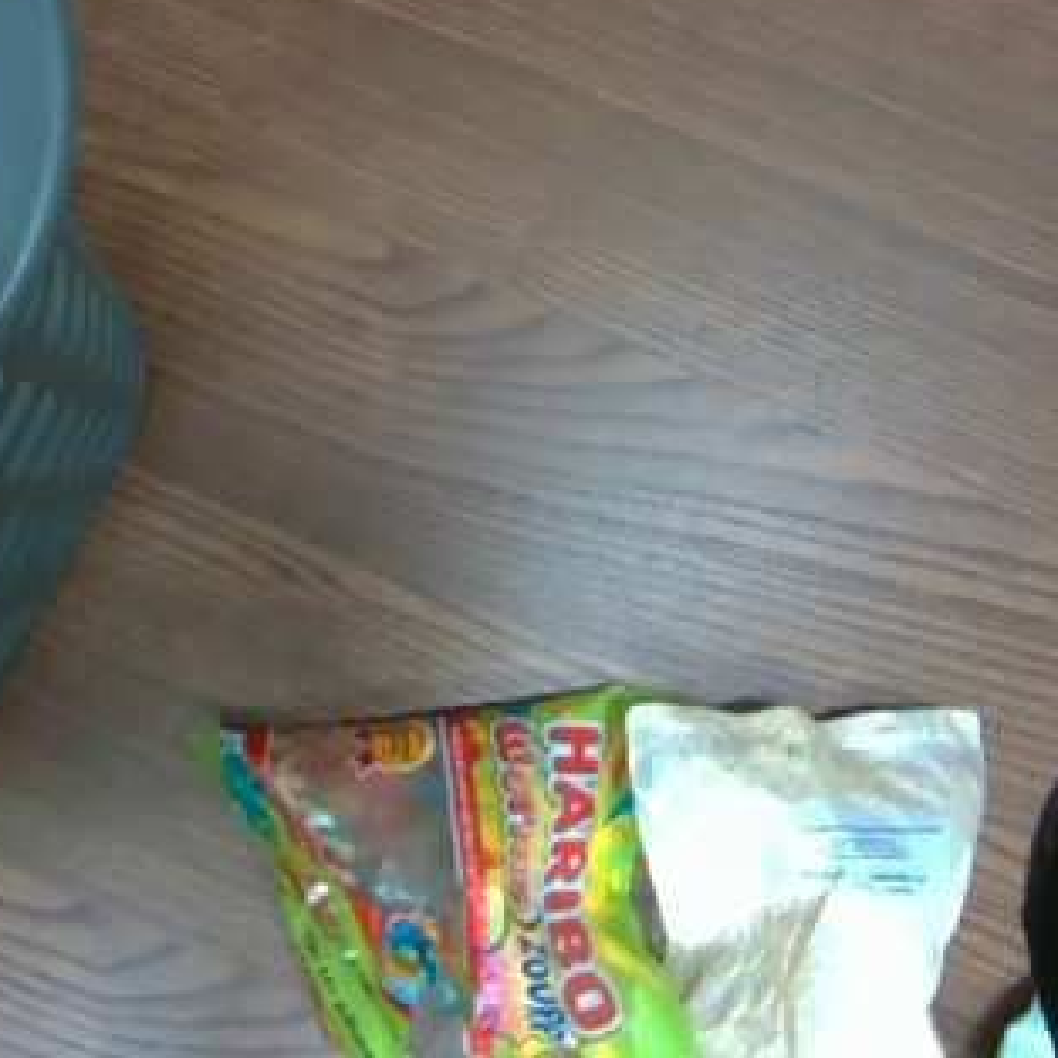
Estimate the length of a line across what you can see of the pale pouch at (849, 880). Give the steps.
True size: about 11.1 cm
Endpoints: (654, 880), (968, 880)
Apparent size = 968 - 654 = 314 px
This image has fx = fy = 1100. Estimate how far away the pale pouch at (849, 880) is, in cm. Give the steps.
Distance from the camera = focal length * true size / apparent size = 1100 * 11.1 / 314 = 38.9 cm
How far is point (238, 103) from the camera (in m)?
0.444
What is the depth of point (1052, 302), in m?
0.445
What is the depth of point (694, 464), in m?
0.438
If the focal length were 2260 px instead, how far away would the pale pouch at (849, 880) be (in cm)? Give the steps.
Distance from the camera = focal length * true size / apparent size = 2260 * 11.1 / 314 = 79.9 cm
